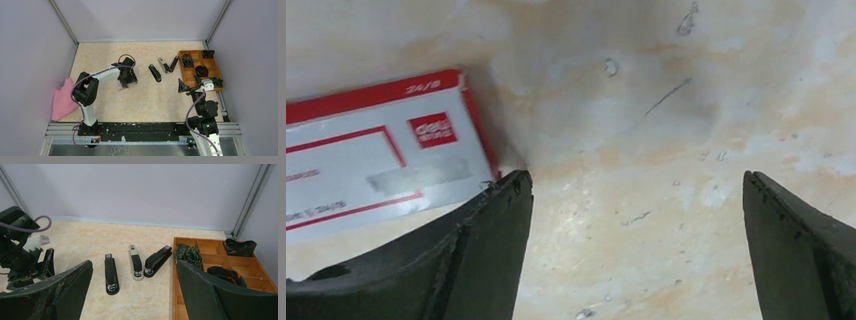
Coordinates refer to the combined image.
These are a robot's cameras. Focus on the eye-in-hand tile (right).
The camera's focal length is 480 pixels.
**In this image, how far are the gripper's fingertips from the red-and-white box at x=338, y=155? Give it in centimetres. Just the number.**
8.2

